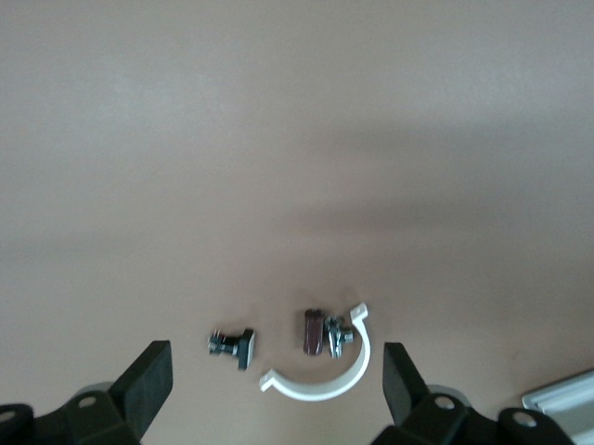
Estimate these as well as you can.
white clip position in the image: (321, 392)
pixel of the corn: no corn in view
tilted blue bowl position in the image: tilted blue bowl not found
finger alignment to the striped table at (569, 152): not in frame
